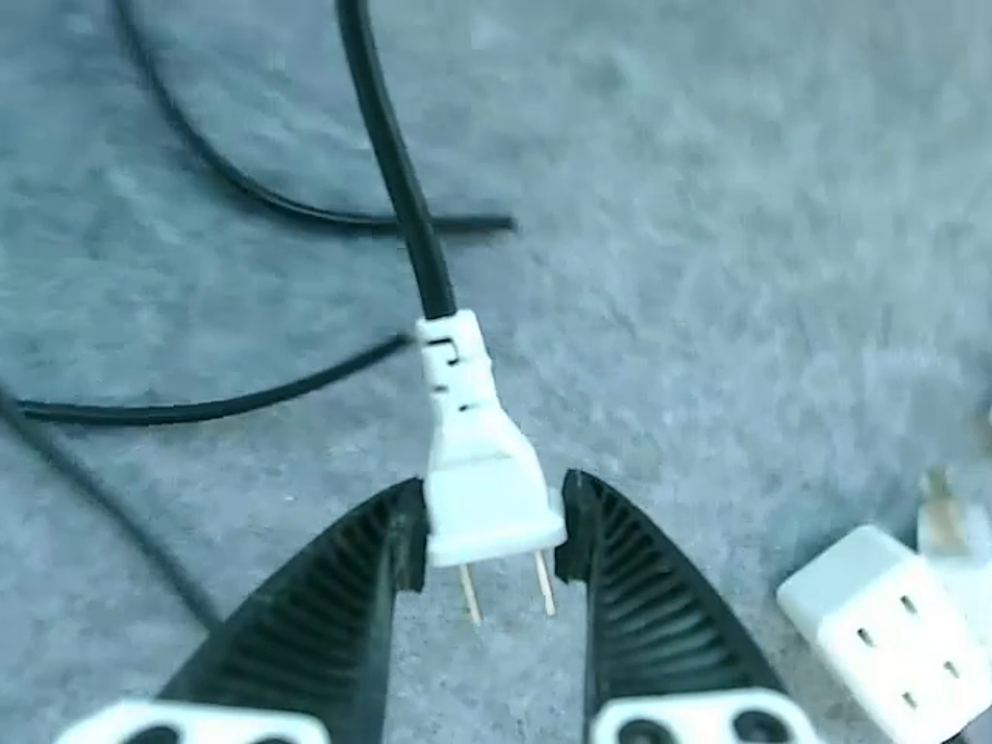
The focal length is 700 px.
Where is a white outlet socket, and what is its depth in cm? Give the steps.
Position in the image: (892, 628)
Edges: (840, 680), (950, 594)
Size in the image = sqrt((950 - 840)**2 + (680 - 594)**2) = 140 px
Physical size ~ 3.2 cm
Depth = focal length * physical size / size in the image = 700 * 3.2 / 140 = 16.0 cm
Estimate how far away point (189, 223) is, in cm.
15.5
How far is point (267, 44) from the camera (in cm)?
15.4
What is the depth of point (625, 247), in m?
0.165
